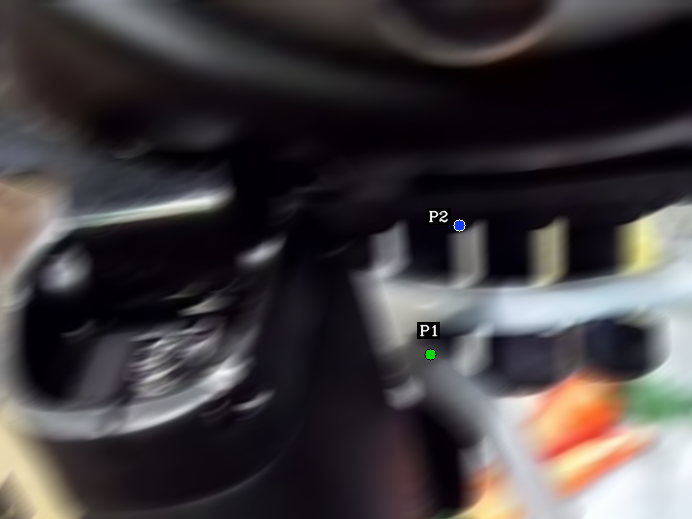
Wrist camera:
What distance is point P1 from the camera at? 0.096m
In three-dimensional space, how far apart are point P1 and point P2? 0.025m
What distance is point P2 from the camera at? 0.090m
